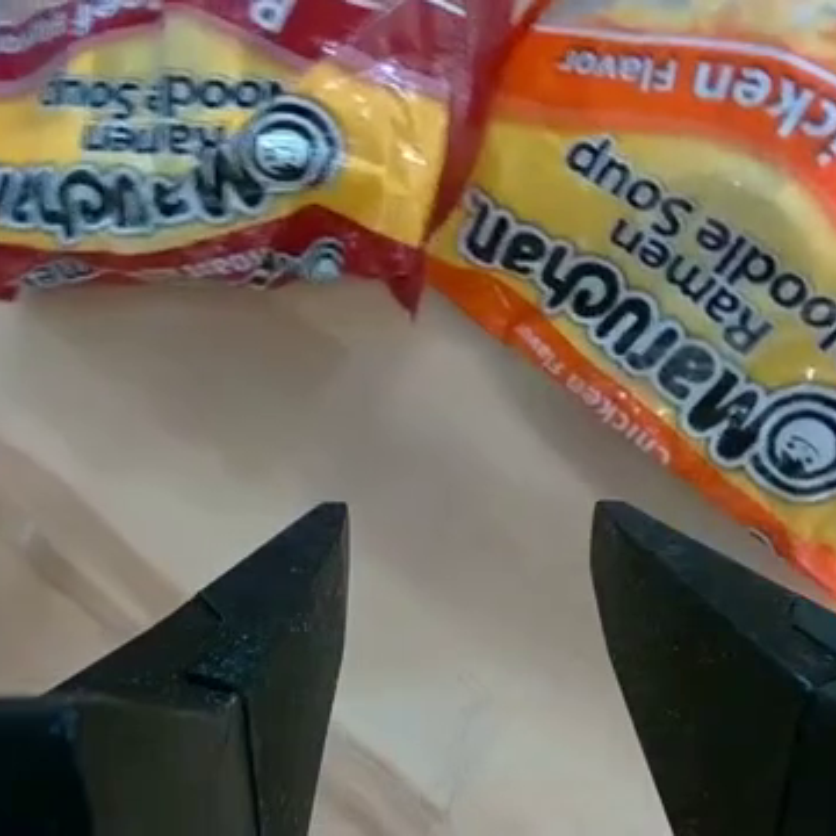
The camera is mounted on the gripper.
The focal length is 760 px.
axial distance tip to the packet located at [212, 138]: 68 millimeters.
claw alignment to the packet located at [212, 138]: 52 millimeters left; 55 millimeters up.
